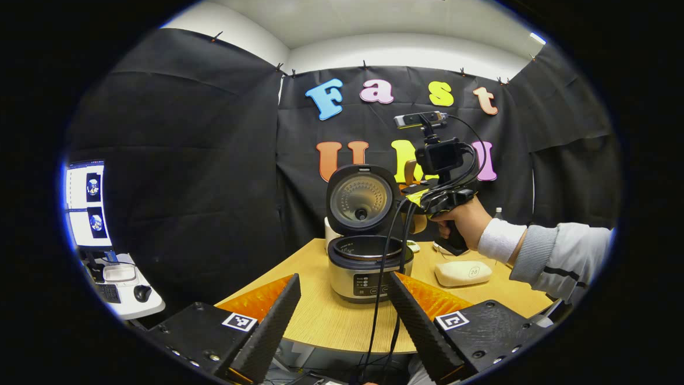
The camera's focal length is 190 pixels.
Which lies at the greater depth: point column 315, row 255 or point column 272, row 203? -> point column 272, row 203
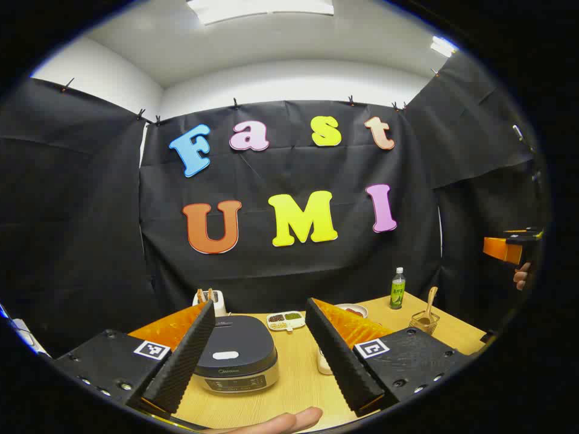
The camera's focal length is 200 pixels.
Which lies at the greater depth: point column 228, row 152 or point column 115, row 264? -> point column 228, row 152
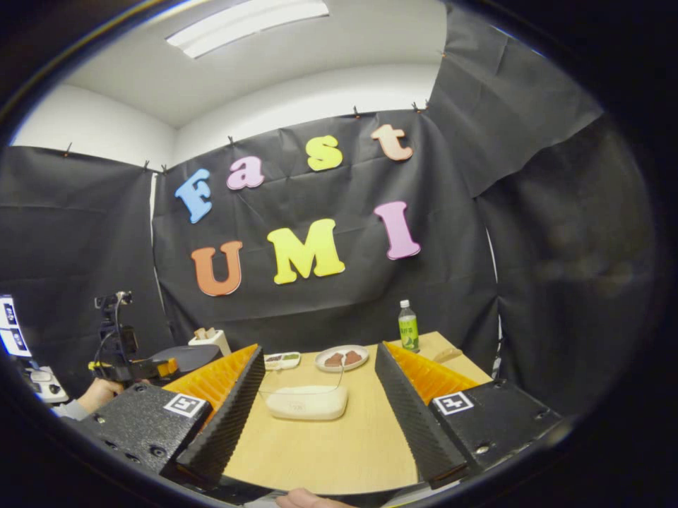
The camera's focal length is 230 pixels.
Which lies at the greater depth: point column 193, row 301 or point column 147, row 373? -> point column 193, row 301
